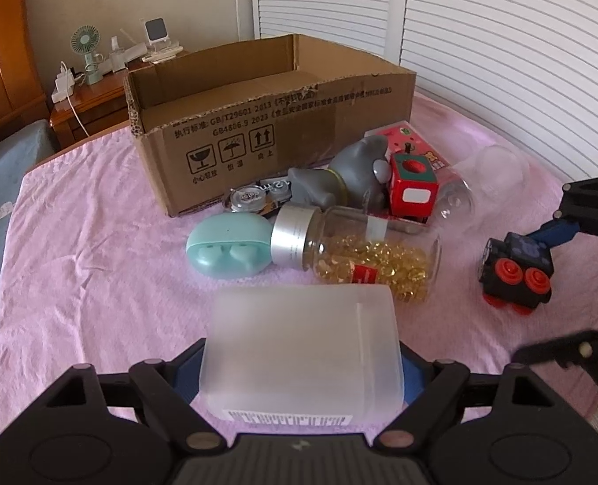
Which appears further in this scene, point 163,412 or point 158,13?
point 158,13

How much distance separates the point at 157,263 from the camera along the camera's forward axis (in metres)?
0.212

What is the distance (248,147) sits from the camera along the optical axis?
23.5cm

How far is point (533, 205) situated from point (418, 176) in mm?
156

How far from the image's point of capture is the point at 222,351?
12.3cm

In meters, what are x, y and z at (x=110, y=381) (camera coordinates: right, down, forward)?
(-0.056, 0.040, 0.079)

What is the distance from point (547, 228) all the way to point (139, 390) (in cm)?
25.1

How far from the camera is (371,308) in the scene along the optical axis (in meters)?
0.133

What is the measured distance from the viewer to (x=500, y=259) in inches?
6.87

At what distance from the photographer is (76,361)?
15.9cm

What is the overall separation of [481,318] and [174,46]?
1.141 meters

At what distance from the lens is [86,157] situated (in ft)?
1.079

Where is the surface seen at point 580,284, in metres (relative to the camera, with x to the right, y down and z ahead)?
(0.222, 0.028, 0.186)

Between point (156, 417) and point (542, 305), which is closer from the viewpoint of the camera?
point (156, 417)

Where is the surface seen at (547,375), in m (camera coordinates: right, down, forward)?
(0.150, 0.077, 0.143)

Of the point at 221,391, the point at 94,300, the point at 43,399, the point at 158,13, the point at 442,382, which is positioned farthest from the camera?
the point at 158,13

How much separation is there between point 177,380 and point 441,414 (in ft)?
0.284

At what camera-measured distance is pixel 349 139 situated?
0.281m

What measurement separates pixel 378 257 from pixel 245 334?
0.084 metres

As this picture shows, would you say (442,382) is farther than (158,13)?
No

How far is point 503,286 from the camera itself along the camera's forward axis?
165 mm

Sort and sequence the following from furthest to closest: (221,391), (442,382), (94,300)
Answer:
1. (94,300)
2. (221,391)
3. (442,382)

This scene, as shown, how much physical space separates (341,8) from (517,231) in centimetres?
80.3
